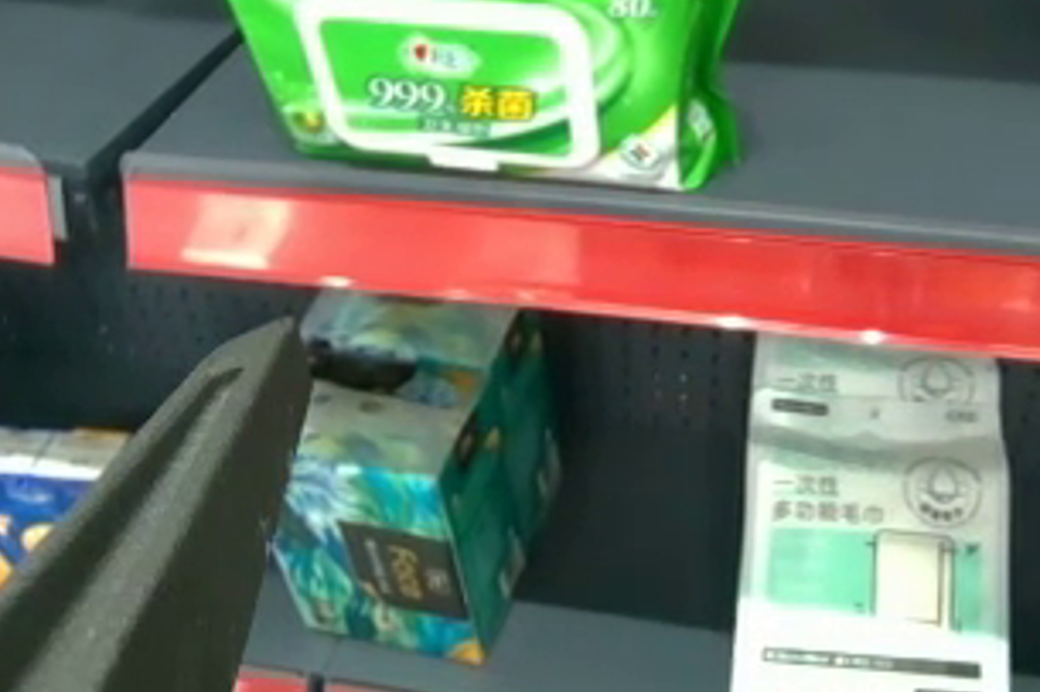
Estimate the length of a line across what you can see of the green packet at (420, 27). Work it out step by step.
Actual span ~ 17.8 cm
Opposite edges: (239, 19), (722, 42)
Span in the image = sqrt((722 - 239)**2 + (42 - 19)**2) = 484 px
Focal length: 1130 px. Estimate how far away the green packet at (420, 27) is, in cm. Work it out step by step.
Depth = focal length * actual span / span in the image = 1130 * 17.8 / 484 = 41.6 cm
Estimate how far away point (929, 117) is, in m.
0.494
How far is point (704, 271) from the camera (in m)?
0.430
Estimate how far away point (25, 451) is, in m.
0.645
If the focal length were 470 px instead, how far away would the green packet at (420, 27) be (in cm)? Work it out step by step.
Depth = focal length * actual span / span in the image = 470 * 17.8 / 484 = 17.3 cm
